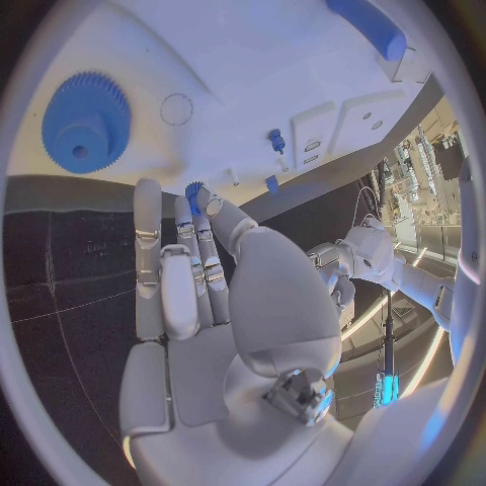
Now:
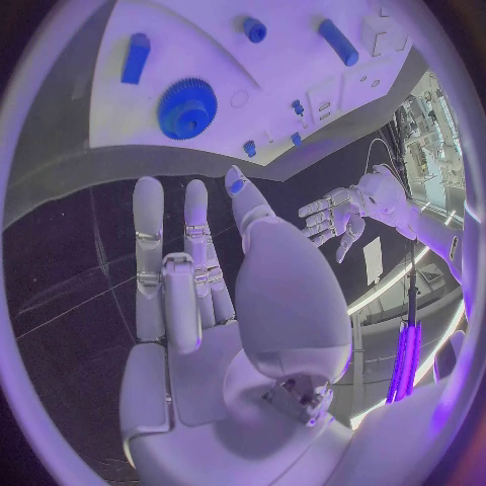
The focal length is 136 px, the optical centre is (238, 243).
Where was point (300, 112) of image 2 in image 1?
[279, 148]
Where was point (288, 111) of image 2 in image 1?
[261, 146]
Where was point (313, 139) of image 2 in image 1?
[291, 184]
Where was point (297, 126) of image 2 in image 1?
[274, 167]
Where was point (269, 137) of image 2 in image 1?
[234, 178]
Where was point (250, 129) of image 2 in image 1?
[203, 163]
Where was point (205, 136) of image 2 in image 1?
[131, 167]
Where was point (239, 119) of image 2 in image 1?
[183, 147]
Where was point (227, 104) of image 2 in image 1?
[155, 119]
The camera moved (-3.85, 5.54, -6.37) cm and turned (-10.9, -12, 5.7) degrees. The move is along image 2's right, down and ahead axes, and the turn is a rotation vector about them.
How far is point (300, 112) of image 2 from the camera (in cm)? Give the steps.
In image 1: (279, 148)
Lens distortion: too large to triangulate
Depth ≈ 16.3 cm
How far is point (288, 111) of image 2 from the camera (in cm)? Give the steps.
In image 1: (261, 146)
Lens distortion: too large to triangulate
Depth ≈ 18.0 cm
